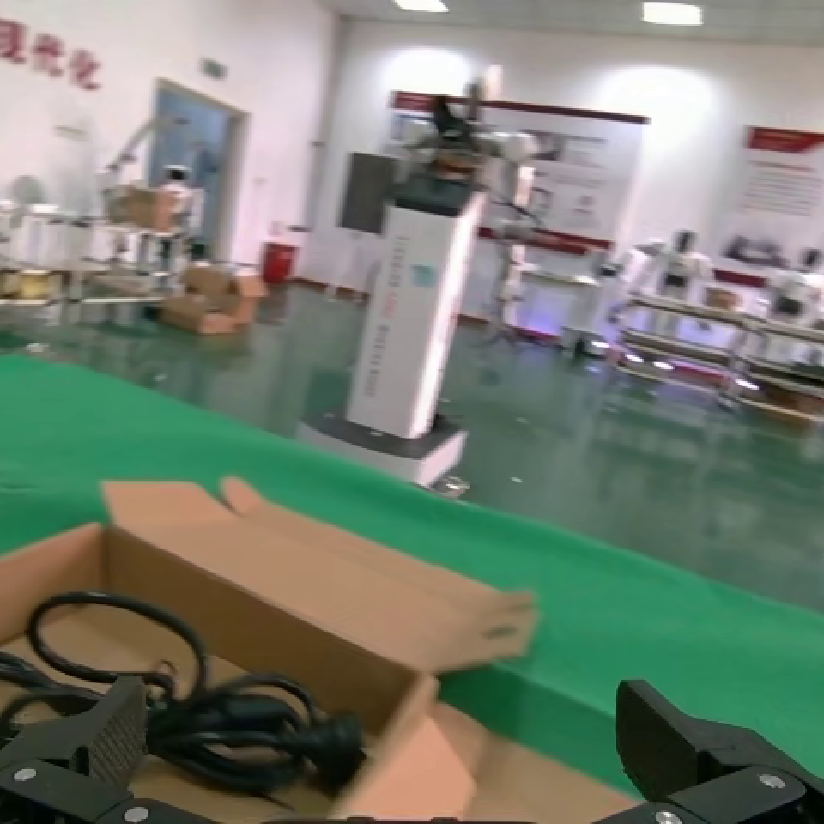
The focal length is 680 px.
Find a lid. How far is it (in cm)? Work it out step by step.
Location: (423, 617)
Opposite edges: (104, 487), (523, 652)
Size in the image = sqrt((523 - 104)^2 + (652 - 487)^2) = 450 px
Real size ≈ 31.1 cm
Depth = focal length * real size / size in the image = 680 * 31.1 / 450 = 47.0 cm
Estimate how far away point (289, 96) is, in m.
6.387
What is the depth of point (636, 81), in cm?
575.5
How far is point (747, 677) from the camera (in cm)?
49.5
